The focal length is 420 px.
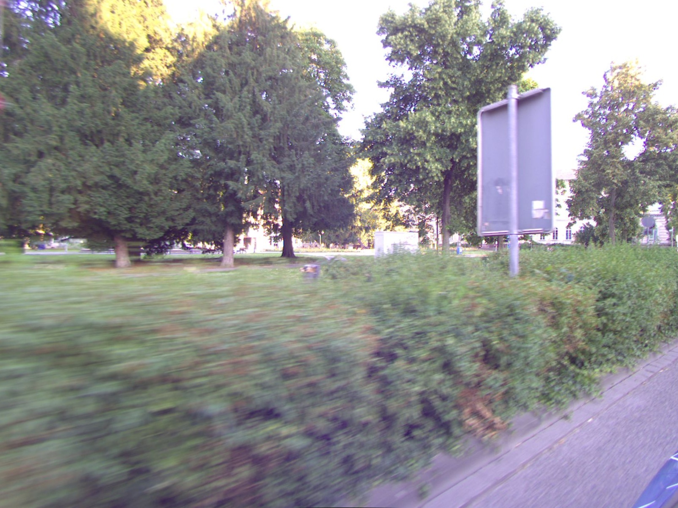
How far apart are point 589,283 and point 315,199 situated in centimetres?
1520

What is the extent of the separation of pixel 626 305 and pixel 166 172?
1643 centimetres

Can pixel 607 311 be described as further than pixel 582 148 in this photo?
No

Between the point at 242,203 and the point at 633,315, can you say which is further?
the point at 242,203

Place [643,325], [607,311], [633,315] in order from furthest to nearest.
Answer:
1. [643,325]
2. [633,315]
3. [607,311]

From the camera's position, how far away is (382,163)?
20.3 m

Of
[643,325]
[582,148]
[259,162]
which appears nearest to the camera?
[643,325]

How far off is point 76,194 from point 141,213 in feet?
8.11

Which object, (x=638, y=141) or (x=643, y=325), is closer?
(x=643, y=325)

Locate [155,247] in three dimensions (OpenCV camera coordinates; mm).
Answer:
(-14412, -507, 33379)

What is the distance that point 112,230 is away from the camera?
17.4 meters

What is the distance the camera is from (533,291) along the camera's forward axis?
3.92 m

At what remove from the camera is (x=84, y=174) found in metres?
14.2

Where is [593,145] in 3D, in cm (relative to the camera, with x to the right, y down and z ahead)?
(1980, -810, 3230)

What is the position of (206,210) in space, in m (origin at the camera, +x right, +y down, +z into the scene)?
(-6.30, -1.99, 20.15)

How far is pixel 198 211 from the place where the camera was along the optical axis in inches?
794

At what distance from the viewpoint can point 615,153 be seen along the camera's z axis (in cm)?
3031

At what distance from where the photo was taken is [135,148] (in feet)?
48.2

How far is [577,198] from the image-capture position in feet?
104

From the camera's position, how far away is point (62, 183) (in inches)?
540

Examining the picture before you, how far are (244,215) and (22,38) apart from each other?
20.7m

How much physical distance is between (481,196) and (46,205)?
13.9m

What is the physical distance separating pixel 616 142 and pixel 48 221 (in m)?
37.6
